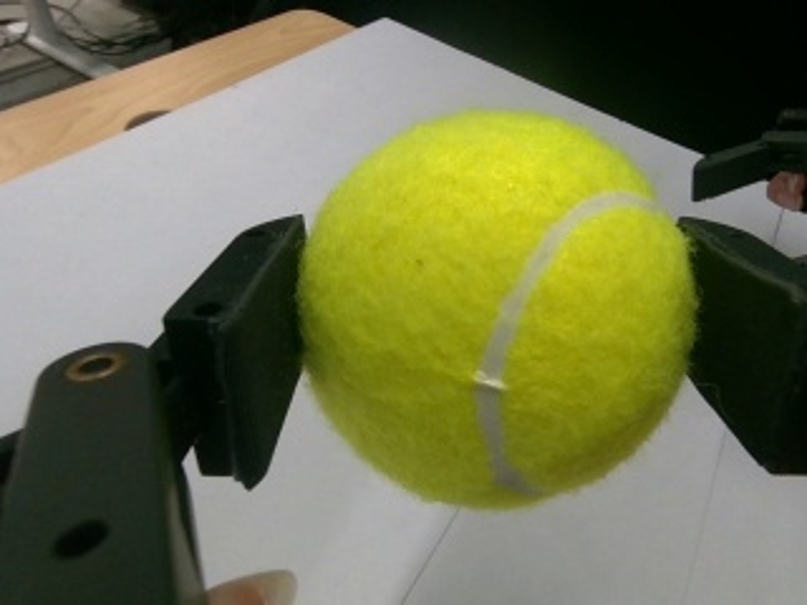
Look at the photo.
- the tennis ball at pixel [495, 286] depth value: 7.1 centimetres
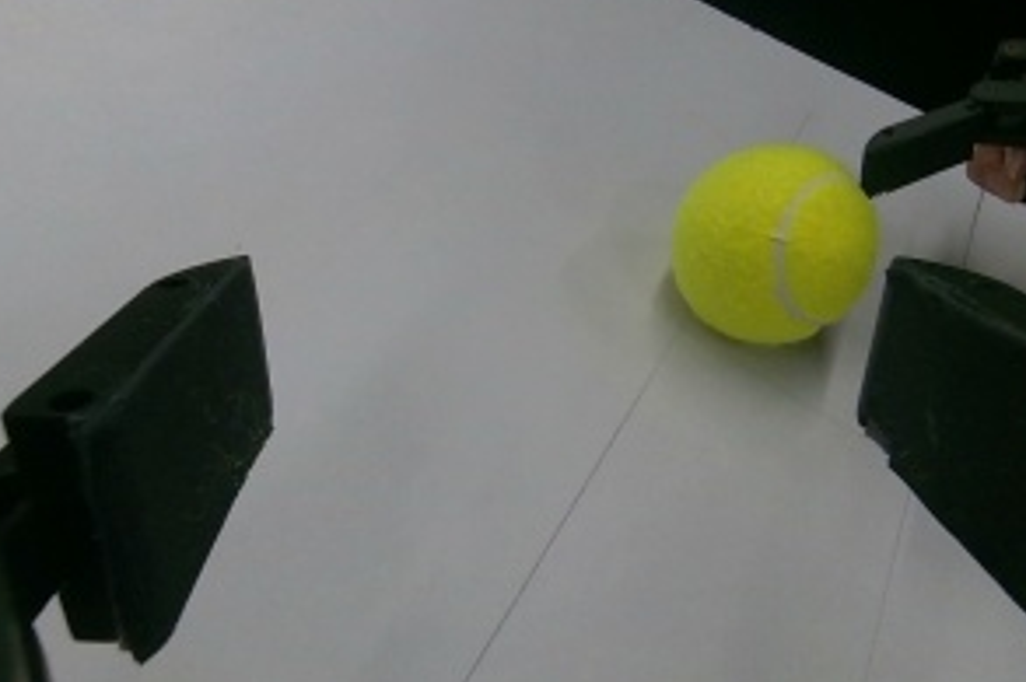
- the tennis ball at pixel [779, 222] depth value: 22.8 centimetres
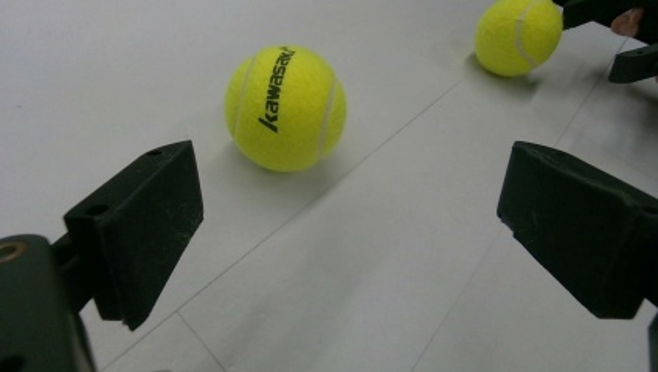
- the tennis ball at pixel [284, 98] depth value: 15.4 centimetres
